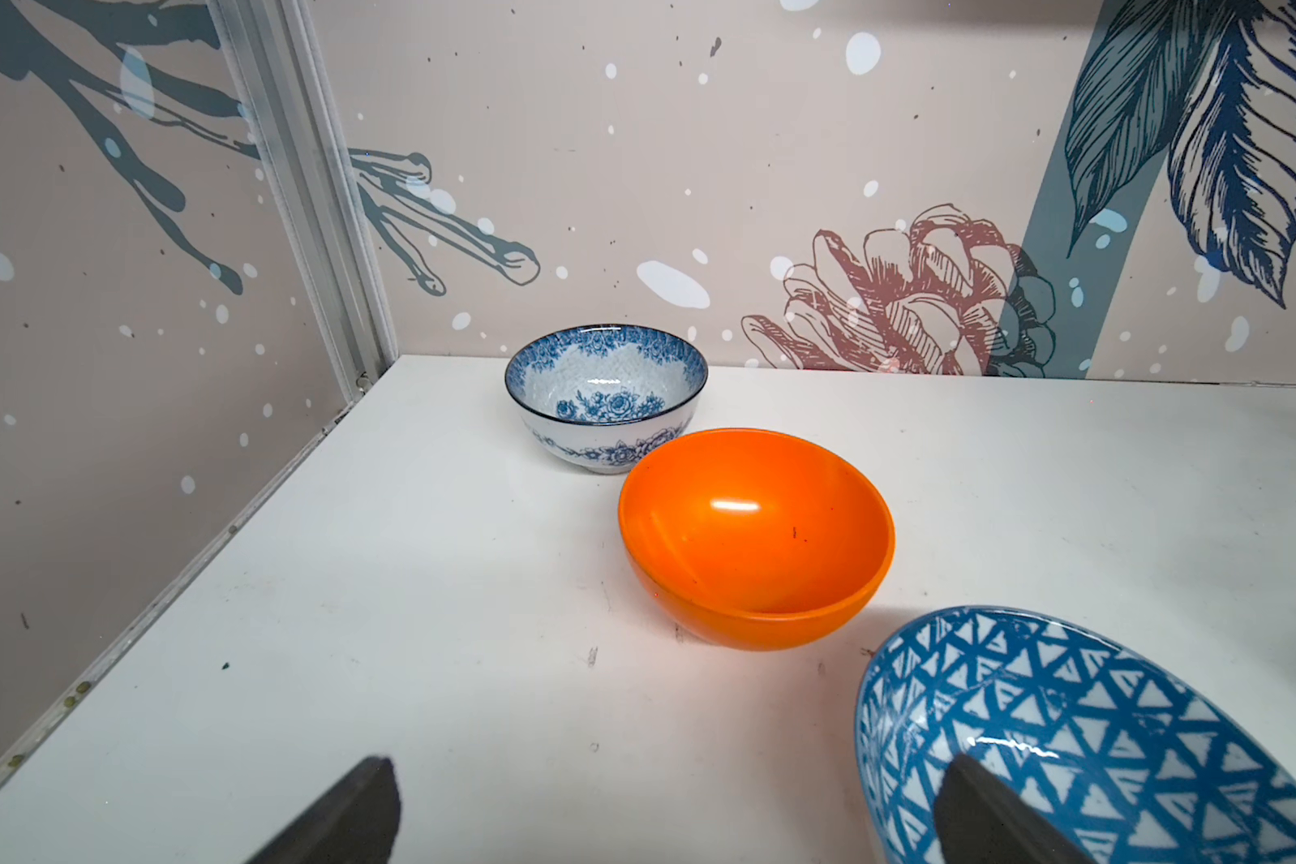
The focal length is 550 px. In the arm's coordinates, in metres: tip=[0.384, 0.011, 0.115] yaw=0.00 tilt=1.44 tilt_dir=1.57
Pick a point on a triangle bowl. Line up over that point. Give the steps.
Triangle bowl: pixel (1109, 749)
Where the gripper would land: below the picture
Error right in the picture: about 0.148 m
Error up in the picture: about 0.048 m
Picture right, in the arm's axes = (cos(yaw), sin(yaw)) = (cos(0.00), sin(0.00)) = (1.000, 0.000)
Picture up, in the arm's axes = (-sin(yaw), cos(yaw)) = (0.000, 1.000)
Move = error right * picture right + error up * picture up = 0.148 * (1.000, 0.000) + 0.048 * (0.000, 1.000) = (0.148, 0.048) m
Target = tip + move = (0.384, 0.011) + (0.148, 0.048) = (0.532, 0.059) m
Length of the move = sqrt(0.148^2 + 0.048^2) = 0.156 m
Lined up before moving (within 0.02 m)? 0.156 >= 0.02, so no
